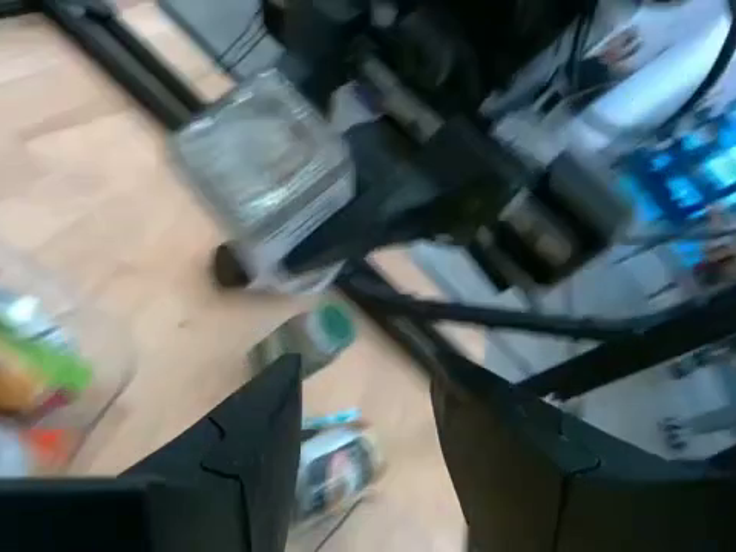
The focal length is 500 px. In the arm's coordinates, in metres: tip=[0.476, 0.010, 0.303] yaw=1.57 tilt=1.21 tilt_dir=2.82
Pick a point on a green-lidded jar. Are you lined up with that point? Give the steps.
Green-lidded jar: at (315, 336)
Where the gripper would land if lowered vertically: below the image
Error right in the image ≈ 0.141 m
Error up in the image ≈ 0.181 m
Image right, in the arm's axes = (cos(yaw), sin(yaw)) = (cos(1.57), sin(1.57)) = (0.001, 1.000)
Image up, in the arm's axes = (-sin(yaw), cos(yaw)) = (-1.000, 0.001)
Move = error right × image right + error up × image up = 0.141 × (0.001, 1.000) + 0.181 × (-1.000, 0.001) = (-0.181, 0.141) m
Goal = tip + move = (0.476, 0.010) + (-0.181, 0.141) = (0.295, 0.151) m
Length of the move = √((-0.181)² + 0.141²) = 0.229 m
Lined up (within 0.02 m)? 0.229 ≥ 0.02, so no
